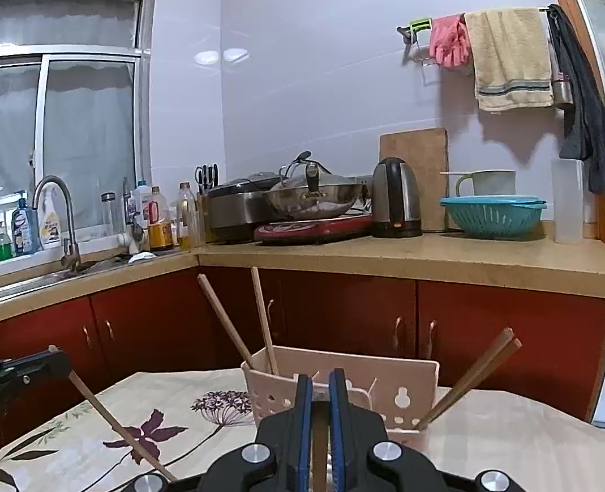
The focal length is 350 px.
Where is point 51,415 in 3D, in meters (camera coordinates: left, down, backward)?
(0.670, 0.404, -0.648)

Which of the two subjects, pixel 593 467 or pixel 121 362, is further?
pixel 121 362

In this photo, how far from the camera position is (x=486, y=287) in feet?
1.699

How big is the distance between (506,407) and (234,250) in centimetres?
80.2

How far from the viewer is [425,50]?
3.405 feet

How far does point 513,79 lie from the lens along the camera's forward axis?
79.1 cm

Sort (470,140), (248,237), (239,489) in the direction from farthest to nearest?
(248,237), (470,140), (239,489)

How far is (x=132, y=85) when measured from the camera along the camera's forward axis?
1.584m

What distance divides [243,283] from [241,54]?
53.08 inches

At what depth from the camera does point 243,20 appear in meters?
1.614

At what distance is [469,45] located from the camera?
85.3 cm

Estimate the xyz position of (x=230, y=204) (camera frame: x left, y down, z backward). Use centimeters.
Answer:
(24.9, -14.6, -119.0)

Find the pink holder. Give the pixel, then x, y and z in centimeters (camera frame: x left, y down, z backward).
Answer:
[377,372], at (-7.2, 12.0, -31.1)

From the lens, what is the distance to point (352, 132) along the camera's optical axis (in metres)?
1.288

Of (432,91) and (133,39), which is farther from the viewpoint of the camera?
(133,39)

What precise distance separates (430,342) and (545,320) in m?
0.222

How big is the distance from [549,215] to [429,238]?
415mm

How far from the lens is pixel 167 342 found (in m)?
0.975
